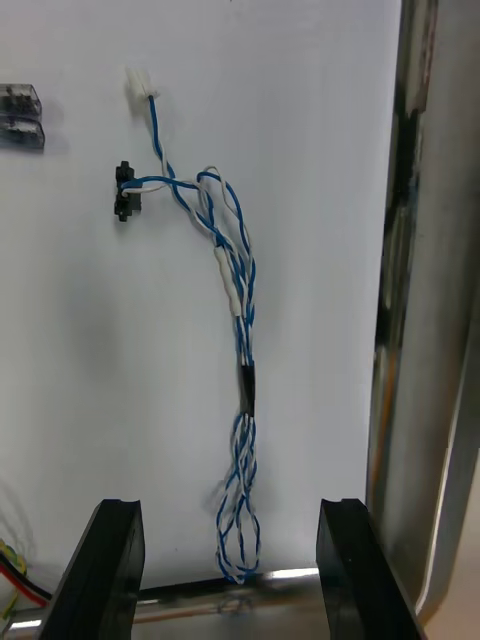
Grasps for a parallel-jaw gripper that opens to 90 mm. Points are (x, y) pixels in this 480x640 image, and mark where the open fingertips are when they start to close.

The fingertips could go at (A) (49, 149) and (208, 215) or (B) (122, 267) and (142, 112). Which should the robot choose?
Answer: A

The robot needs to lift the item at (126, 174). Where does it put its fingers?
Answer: [[78, 177], [183, 203]]

